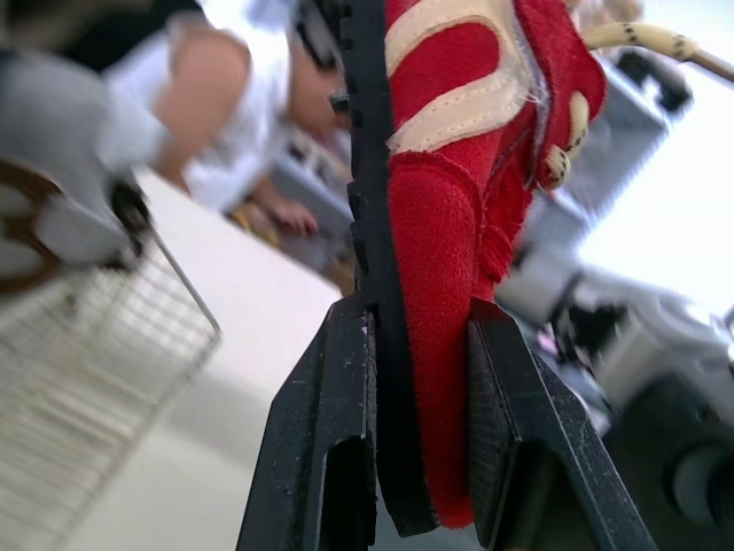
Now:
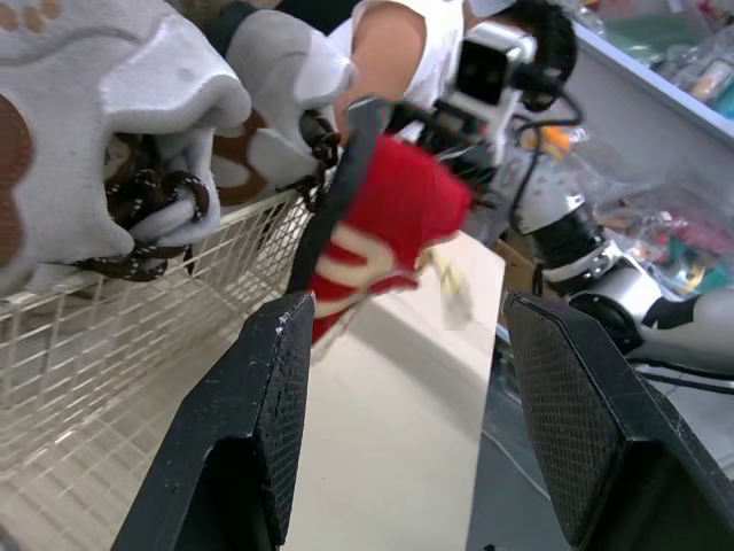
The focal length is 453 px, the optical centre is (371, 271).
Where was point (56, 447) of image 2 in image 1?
out of view
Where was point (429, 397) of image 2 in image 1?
hidden
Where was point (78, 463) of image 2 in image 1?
out of view
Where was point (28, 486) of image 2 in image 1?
out of view
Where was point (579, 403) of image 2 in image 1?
on the gripper
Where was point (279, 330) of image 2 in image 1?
on the gripper
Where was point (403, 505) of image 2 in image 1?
out of view
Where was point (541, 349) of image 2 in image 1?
on the gripper
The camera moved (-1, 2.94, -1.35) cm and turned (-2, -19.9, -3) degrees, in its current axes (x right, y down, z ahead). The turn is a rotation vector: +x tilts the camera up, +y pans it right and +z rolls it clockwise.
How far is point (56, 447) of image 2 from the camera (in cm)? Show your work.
Same point in image 1: out of view, so can't triangulate
Estimated depth ≈ 22.8 cm
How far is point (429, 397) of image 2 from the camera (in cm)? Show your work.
Same point in image 1: hidden, so can't triangulate
Estimated depth ≈ 41.0 cm
